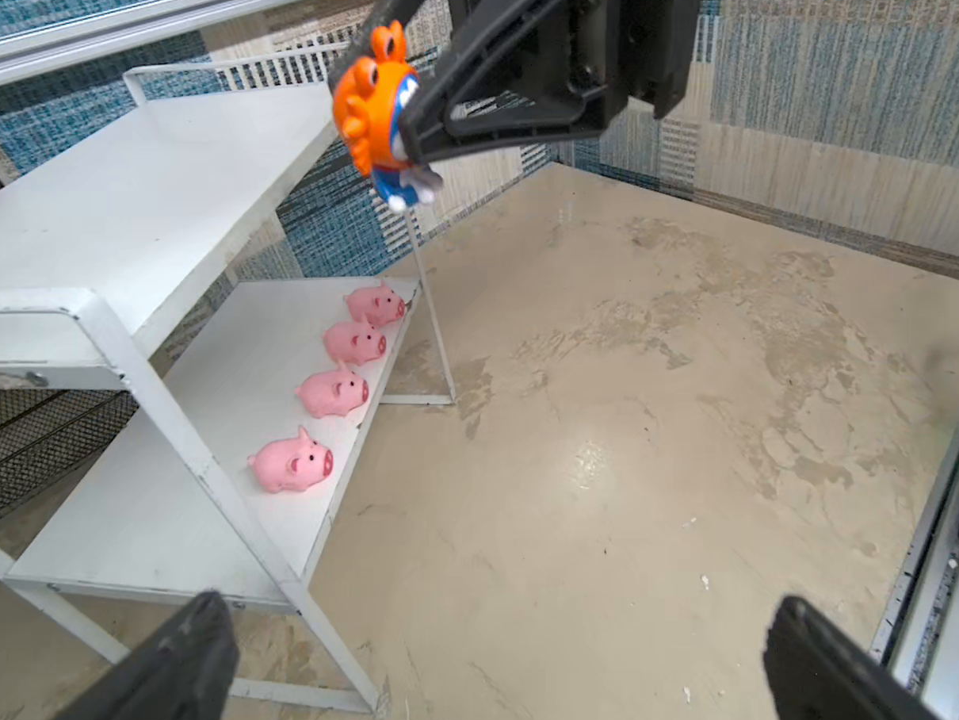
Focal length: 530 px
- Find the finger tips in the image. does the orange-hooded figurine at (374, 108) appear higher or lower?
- The orange-hooded figurine at (374, 108) is higher in the image.
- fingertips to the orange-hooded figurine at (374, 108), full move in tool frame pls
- Measured from the fingertips in the gripper's frame, the orange-hooded figurine at (374, 108) lies 0.035 metres left, 0.071 metres up and 0.094 metres forward.
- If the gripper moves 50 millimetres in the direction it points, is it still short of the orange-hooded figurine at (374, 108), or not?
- yes
